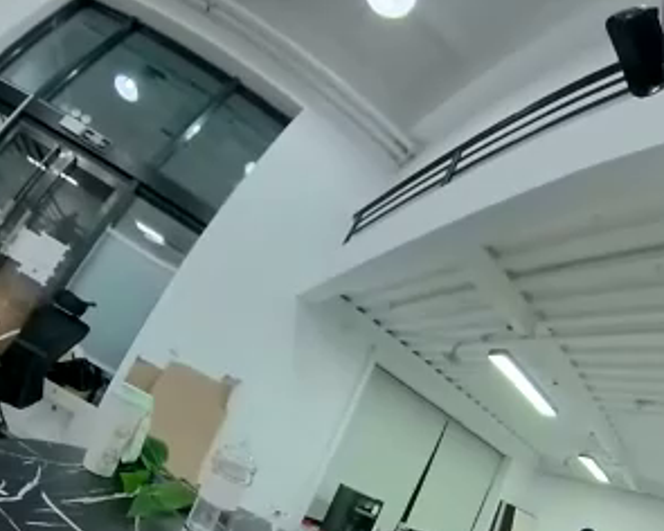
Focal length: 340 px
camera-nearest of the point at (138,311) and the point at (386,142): the point at (138,311)
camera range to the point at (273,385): 3.29 m
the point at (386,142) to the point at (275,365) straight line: 3.19 m
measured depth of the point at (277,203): 3.93 m
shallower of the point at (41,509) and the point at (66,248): the point at (41,509)
